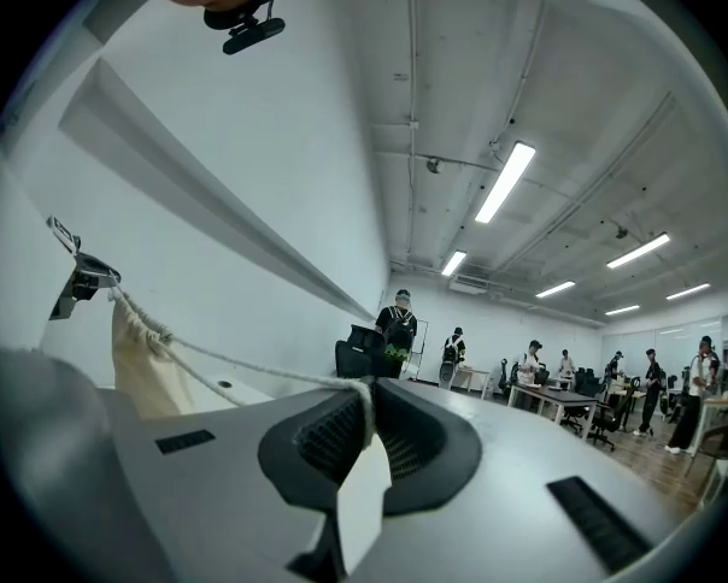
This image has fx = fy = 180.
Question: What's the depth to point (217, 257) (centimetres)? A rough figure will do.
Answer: 70 centimetres

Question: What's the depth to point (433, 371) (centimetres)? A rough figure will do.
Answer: 423 centimetres

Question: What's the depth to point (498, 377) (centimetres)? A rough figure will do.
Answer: 373 centimetres

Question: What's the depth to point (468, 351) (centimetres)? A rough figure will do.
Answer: 408 centimetres

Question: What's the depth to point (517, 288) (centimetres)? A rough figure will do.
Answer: 358 centimetres

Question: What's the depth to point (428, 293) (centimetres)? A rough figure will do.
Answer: 459 centimetres

